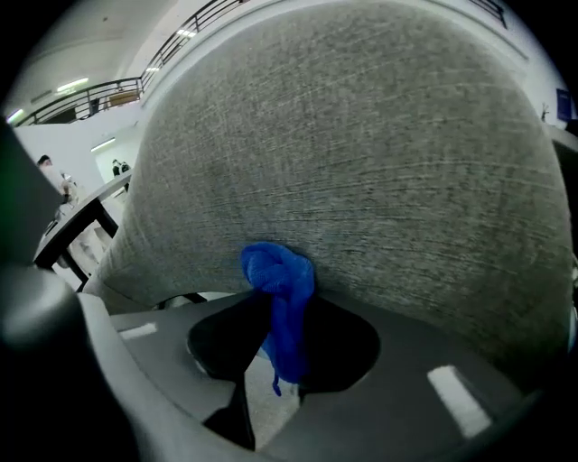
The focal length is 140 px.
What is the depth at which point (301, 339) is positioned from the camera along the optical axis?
8.3cm

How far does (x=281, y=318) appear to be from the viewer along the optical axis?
8.6cm

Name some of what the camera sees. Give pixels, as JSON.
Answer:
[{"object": "blue cloth", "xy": [282, 281]}]

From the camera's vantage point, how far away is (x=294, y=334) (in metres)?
0.083
